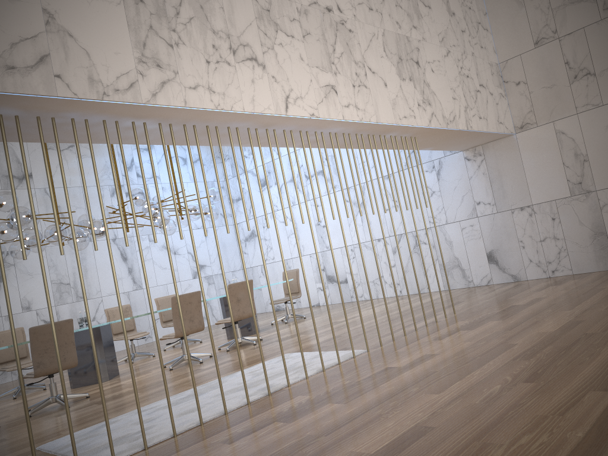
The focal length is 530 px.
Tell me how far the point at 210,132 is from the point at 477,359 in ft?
10.4

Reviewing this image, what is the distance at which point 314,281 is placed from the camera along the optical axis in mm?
12620

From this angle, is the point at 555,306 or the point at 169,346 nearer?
the point at 555,306

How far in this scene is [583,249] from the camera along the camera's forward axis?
332 inches

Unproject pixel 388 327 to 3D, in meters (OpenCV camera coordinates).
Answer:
(1.13, 1.34, 7.08)

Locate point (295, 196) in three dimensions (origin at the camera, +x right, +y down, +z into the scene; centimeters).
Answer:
(-19, -76, 1277)

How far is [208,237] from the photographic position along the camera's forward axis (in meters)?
13.9

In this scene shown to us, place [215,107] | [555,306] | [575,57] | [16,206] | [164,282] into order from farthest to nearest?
[164,282], [575,57], [555,306], [215,107], [16,206]

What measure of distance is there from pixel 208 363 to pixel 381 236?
17.1 feet

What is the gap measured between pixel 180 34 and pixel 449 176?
6751mm

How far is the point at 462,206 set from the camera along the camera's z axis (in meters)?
9.79

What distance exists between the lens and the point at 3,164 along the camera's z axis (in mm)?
10701

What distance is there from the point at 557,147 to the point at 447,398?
6425mm

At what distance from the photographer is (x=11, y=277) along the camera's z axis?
10407mm

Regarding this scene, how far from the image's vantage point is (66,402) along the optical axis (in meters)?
3.45

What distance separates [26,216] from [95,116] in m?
3.84

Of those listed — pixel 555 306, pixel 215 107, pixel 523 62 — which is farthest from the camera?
pixel 523 62

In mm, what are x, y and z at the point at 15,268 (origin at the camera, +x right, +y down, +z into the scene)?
(-5758, 811, 10497)

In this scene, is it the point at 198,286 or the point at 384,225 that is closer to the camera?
the point at 384,225

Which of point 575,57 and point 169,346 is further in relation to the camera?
point 169,346

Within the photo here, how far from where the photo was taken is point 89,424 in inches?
195

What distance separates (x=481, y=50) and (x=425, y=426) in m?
7.26

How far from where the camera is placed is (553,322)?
523 cm
